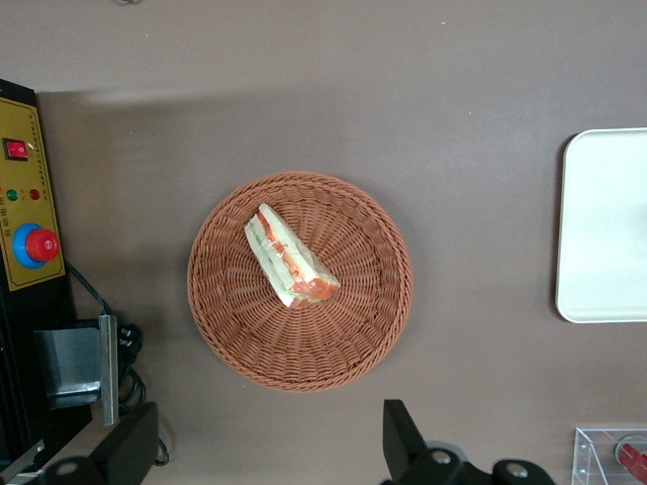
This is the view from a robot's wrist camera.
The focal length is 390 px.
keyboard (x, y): Not found.
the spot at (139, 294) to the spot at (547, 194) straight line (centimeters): 59.7
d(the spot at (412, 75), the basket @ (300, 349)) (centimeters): 40.6
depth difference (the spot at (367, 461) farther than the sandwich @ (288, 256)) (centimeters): 15.2
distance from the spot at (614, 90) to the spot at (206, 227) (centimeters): 56.0
